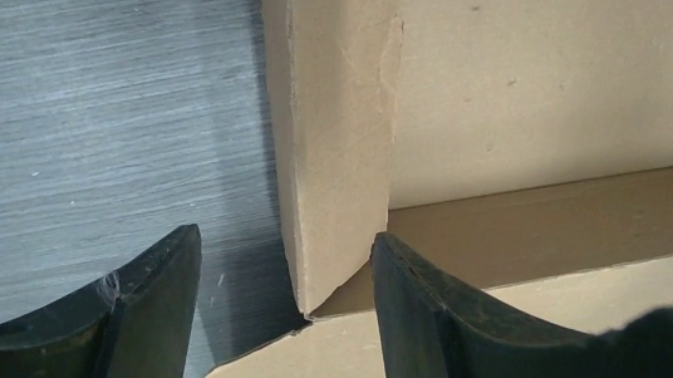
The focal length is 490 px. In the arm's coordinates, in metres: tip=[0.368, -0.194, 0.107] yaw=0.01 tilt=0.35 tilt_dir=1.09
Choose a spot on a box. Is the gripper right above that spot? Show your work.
Box: pixel (479, 34)
Where the gripper would land: (249, 103)
Offset right in the picture: about 0.105 m
Offset up in the picture: about 0.029 m
Picture right, in the arm's axes = (cos(yaw), sin(yaw)) = (cos(0.01), sin(0.01)) = (1.000, 0.010)
Picture up, in the arm's axes = (-sin(yaw), cos(yaw)) = (-0.010, 1.000)
Move = offset right * picture right + offset up * picture up = 0.105 * (1.000, 0.010) + 0.029 * (-0.010, 1.000) = (0.105, 0.030) m
New position = tip + move = (0.368, -0.194) + (0.105, 0.030) = (0.473, -0.164) m
Length of the move = sqrt(0.105^2 + 0.030^2) = 0.109 m
Lined up (within 0.02 m)? 0.109 >= 0.02, so no
